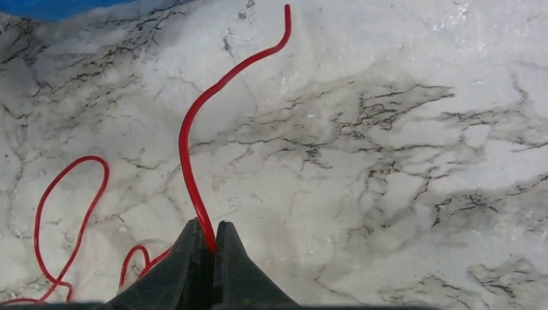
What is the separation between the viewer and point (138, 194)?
0.828 ft

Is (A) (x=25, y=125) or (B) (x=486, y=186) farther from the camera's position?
(A) (x=25, y=125)

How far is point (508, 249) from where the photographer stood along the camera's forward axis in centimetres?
18.9

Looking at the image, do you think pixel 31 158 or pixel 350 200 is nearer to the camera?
pixel 350 200

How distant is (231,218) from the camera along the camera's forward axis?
0.763 ft

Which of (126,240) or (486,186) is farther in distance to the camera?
(126,240)

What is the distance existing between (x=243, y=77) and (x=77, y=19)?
0.392 ft

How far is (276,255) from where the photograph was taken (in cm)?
22.6

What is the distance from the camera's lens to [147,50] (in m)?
0.240

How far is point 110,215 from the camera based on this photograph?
0.262 metres

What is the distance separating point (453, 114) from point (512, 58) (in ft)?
0.099

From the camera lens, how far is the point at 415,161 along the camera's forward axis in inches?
7.79

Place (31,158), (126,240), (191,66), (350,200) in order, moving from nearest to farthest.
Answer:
1. (350,200)
2. (191,66)
3. (126,240)
4. (31,158)

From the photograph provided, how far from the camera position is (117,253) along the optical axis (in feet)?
0.866

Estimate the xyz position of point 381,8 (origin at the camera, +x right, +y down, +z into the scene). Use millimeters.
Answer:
(47, -65, 196)

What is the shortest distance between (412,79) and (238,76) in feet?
0.279

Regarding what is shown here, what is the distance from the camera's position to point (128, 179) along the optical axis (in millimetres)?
254

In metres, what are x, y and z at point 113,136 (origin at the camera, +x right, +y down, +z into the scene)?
(-0.100, -0.012, 0.254)

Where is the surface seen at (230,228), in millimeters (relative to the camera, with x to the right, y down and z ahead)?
(-14, 23, 131)

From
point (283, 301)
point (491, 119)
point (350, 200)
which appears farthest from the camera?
point (350, 200)

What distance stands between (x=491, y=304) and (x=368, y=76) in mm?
116

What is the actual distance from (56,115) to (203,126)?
0.370ft

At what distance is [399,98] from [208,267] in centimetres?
13.2
